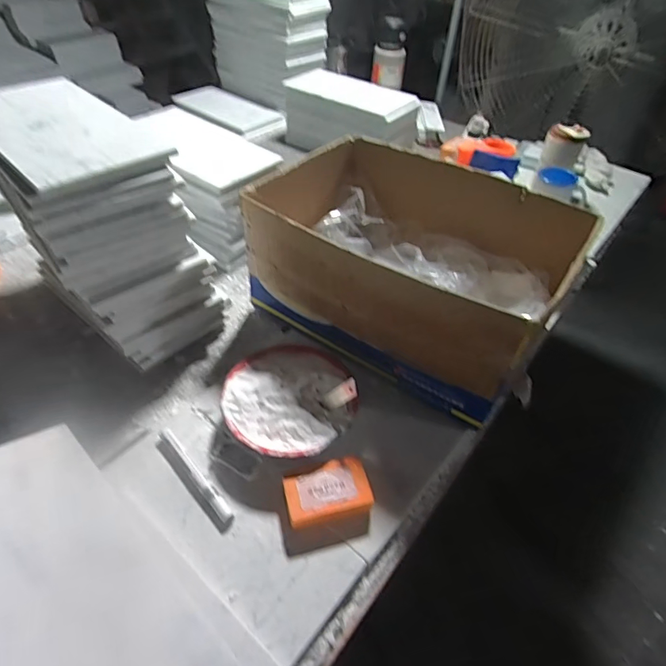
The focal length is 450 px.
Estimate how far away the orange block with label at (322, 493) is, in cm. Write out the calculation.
Edges: (286, 504), (369, 480)
Real span across the view ≈ 9.8 cm
Apparent span = √((369 − 286)² + (504 − 480)²) = 86 px
Depth = focal length × real span / apparent span = 450 × 9.8 / 86 = 51.3 cm
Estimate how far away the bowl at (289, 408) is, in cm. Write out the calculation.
Edges: (220, 401), (356, 401)
Real span across the view ≈ 17.6 cm
Apparent span = 356 − 220 = 136 px
Depth = focal length × real span / apparent span = 450 × 17.6 / 136 = 58.2 cm
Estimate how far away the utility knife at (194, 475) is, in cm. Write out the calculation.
Edges: (159, 433), (230, 527)
Real span across the view ≈ 13.7 cm
Apparent span = √((230 − 159)² + (527 − 433)²) = 118 px
Depth = focal length × real span / apparent span = 450 × 13.7 / 118 = 52.2 cm
